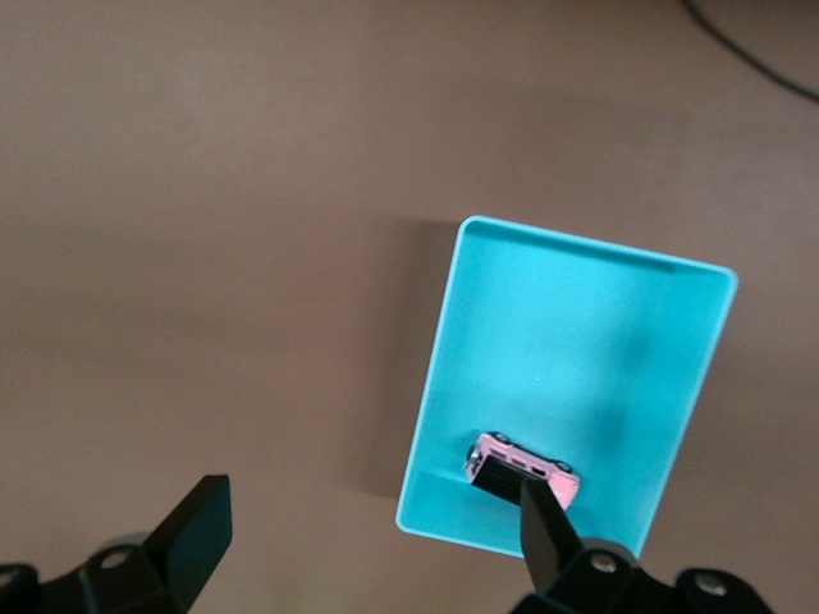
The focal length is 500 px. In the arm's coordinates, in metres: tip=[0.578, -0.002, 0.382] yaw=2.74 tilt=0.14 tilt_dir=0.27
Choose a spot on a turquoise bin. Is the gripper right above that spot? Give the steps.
Turquoise bin: pixel (576, 342)
Going straight down, the gripper lands at: (436, 296)
Offset right in the image ≈ 0.145 m
Offset up in the image ≈ -0.048 m
Image right, in the arm's axes = (cos(yaw), sin(yaw)) = (cos(2.74), sin(2.74)) = (-0.920, 0.391)
Image up, in the arm's axes = (-sin(yaw), cos(yaw)) = (-0.391, -0.920)
Move = offset right · image right + offset up · image up = 0.145 · (-0.920, 0.391) + (-0.048) · (-0.391, -0.920) = (-0.115, 0.101) m
Target = tip + move = (0.578, -0.002) + (-0.115, 0.101) = (0.463, 0.099) m
Length of the move = √((-0.115)² + 0.101²) = 0.153 m
Lined up (within 0.02 m)? 0.153 ≥ 0.02, so no
